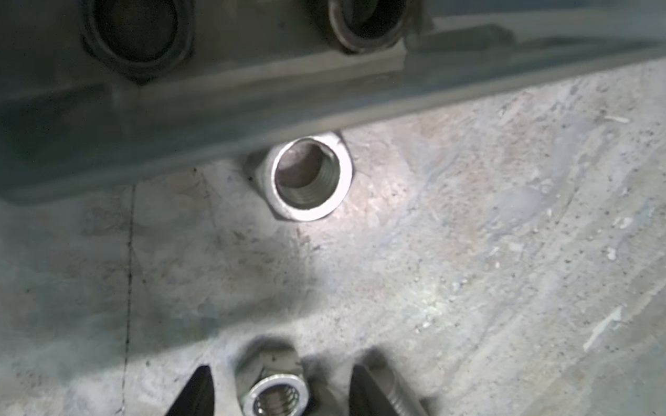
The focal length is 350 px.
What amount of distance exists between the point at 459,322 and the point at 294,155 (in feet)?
0.297

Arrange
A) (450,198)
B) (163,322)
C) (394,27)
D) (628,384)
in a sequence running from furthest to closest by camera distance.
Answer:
(628,384) > (450,198) > (163,322) > (394,27)

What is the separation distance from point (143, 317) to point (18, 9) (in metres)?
0.077

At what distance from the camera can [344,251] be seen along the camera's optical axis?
0.370 ft

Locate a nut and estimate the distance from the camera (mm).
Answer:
(275, 396), 114 mm

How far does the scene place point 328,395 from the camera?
119 mm

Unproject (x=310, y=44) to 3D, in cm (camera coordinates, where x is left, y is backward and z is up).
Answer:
(0.6, -8.3, 3.7)

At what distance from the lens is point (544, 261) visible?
0.146 meters

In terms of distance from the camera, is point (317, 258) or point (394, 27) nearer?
point (394, 27)

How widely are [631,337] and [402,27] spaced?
7.16 inches

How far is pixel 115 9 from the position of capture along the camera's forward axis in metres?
0.061

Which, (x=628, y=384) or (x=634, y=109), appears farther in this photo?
(x=628, y=384)

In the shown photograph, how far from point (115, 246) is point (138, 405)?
0.171ft

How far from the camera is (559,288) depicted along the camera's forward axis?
0.155 m

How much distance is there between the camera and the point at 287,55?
0.082m

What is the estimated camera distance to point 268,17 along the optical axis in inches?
3.07

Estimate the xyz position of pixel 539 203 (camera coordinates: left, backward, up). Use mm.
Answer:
(-69, -134, 2)

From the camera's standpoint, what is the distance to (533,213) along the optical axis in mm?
135
